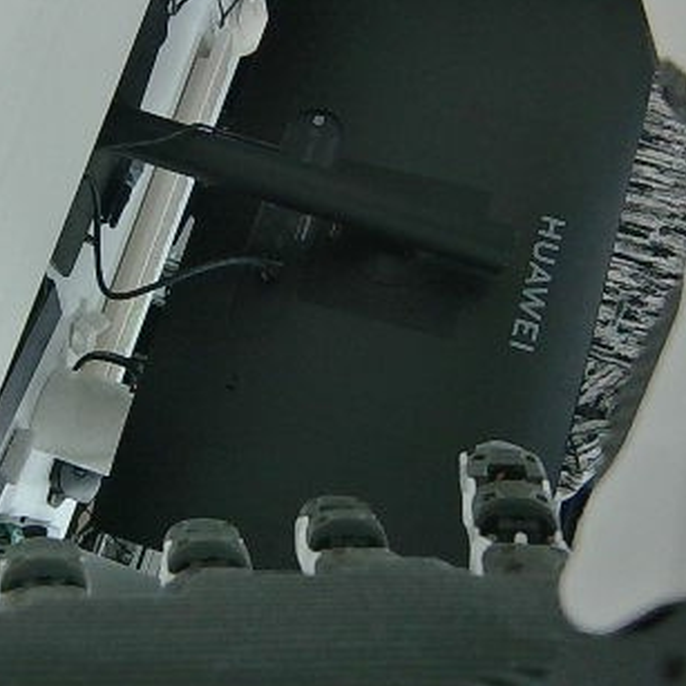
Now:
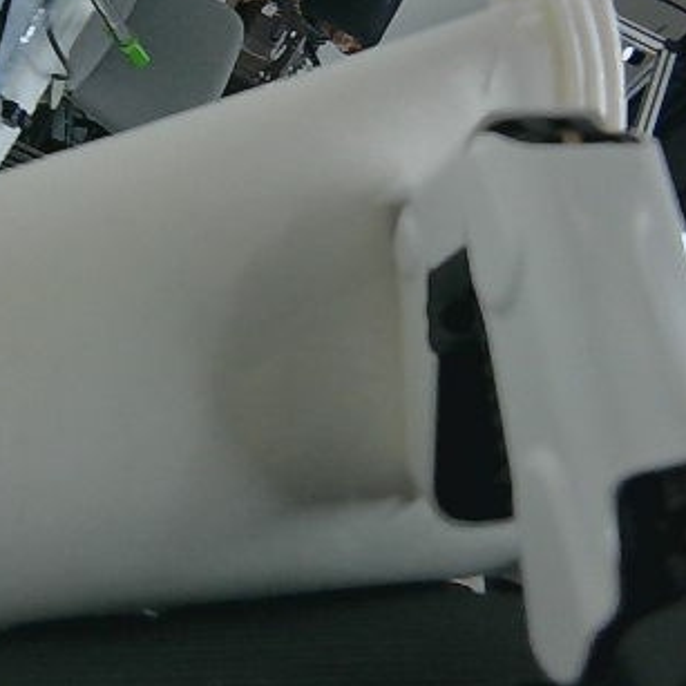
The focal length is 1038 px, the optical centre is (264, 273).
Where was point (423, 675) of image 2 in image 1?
on the gripper
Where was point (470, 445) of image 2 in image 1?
on the gripper
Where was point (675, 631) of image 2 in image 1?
on the gripper
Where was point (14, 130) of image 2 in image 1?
out of view
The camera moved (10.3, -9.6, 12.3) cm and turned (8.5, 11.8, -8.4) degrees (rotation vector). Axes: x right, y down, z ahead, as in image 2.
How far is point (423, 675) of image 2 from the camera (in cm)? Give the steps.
In image 1: it moves with the camera, so can't triangulate
Depth ≈ 11.8 cm
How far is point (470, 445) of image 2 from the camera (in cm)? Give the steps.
In image 1: it moves with the camera, so can't triangulate
Depth ≈ 11.8 cm
